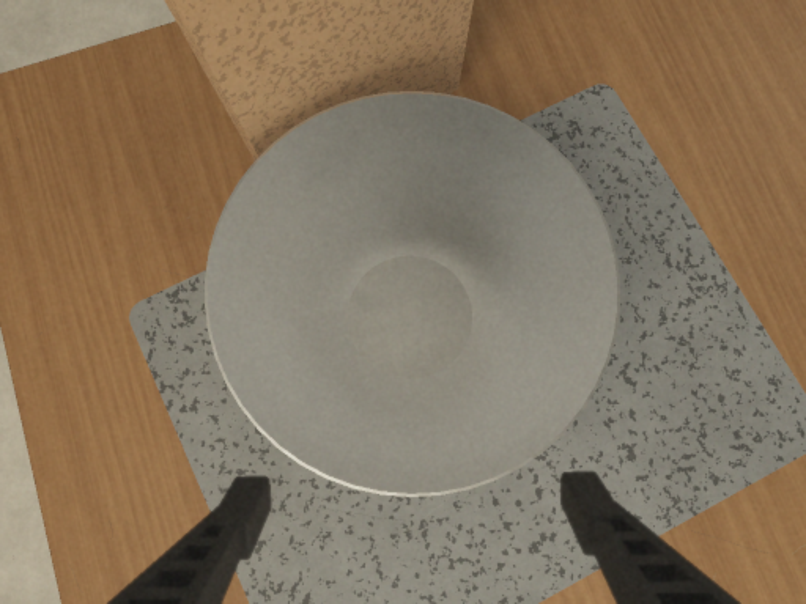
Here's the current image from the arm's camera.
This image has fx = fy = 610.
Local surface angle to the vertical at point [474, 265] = 35 deg
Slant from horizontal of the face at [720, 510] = 1 deg
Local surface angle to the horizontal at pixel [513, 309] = 57 deg
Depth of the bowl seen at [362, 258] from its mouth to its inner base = 0.119 metres
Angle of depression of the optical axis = 79 deg
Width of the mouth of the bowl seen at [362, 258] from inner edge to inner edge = 0.234 metres
